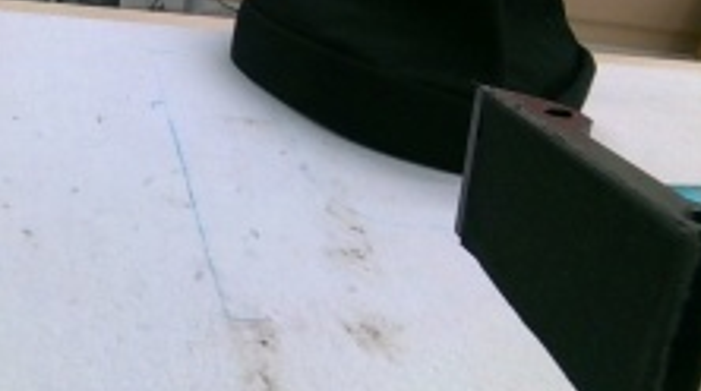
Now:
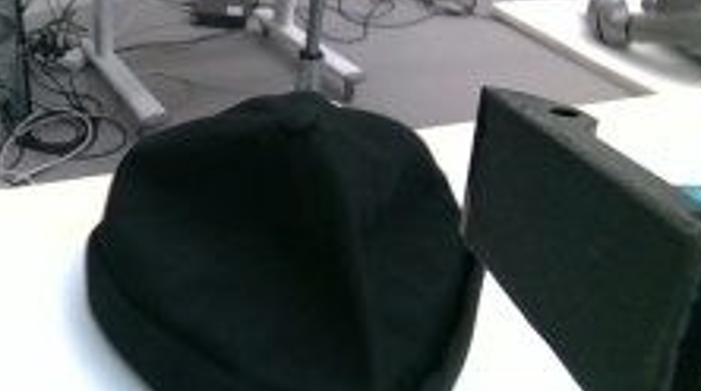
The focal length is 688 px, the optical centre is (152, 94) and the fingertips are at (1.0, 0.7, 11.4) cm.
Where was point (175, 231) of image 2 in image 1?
out of view
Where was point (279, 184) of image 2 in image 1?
out of view
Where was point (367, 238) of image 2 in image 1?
[505, 0]
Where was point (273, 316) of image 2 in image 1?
[411, 44]
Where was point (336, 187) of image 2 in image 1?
out of view
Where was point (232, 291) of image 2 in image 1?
[374, 26]
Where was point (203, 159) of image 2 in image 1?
out of view
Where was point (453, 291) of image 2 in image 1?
[566, 72]
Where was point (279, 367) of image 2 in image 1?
[416, 69]
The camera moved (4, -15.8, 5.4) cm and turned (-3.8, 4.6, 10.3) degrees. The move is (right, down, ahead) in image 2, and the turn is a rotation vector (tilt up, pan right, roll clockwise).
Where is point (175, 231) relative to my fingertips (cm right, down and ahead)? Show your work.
Same point in image 1: out of view, so can't triangulate
Estimated depth: about 32.3 cm
Right of the camera = (x - centre x) * depth / focal length = (175 - 152) * 32.3 / 688 = 1.1 cm
Down from the camera = (y - centre y) * depth / focal length = (231 - 94) * 32.3 / 688 = 6.4 cm
From the fingertips = (right, down, depth) - fingertips = (1.1, 6.4, 32.3) - (1.0, 0.7, 11.4) = (0.1, 5.7, 20.9) cm
Between the fingers? no
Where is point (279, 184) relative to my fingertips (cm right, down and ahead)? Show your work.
Same point in image 1: out of view, so can't triangulate
Estimated depth: about 30.3 cm
Right of the camera = (x - centre x) * depth / focal length = (279 - 152) * 30.3 / 688 = 5.6 cm
Down from the camera = (y - centre y) * depth / focal length = (184 - 94) * 30.3 / 688 = 4.0 cm
From the fingertips = (right, down, depth) - fingertips = (5.6, 4.0, 30.3) - (1.0, 0.7, 11.4) = (4.6, 3.3, 18.9) cm
Between the fingers? no
